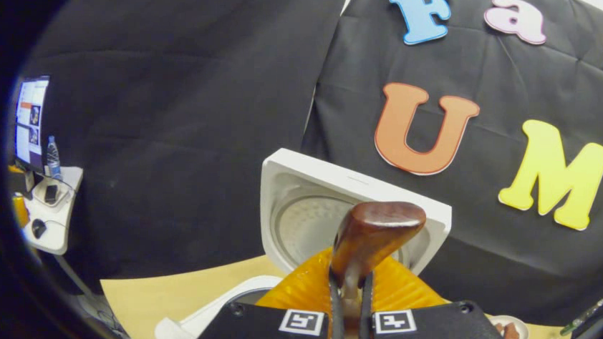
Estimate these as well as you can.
Q: What is the distance between the camera and the spot at (208,157)?
A: 85.9 cm
Q: What distance separates the spot at (225,8) from the camera?
A: 71.2 cm
Q: Q: distance between the spot at (332,54) and the spot at (350,111)?
A: 31.3 cm
Q: Find the distance between the spot at (165,94) and the spot at (415,131).
A: 96.7 cm
Q: Depth-wise, how much farther is the spot at (415,131) than the spot at (309,273)?
A: 53.8 cm
Q: 42 cm — is the spot at (165,94) closer than that to the camera?
A: No
Q: What depth would a depth sensor at the camera report for the spot at (332,54)?
A: 84.8 cm
Q: How far away does the spot at (350,111) sit from the point where this was shot?
A: 80.3 cm
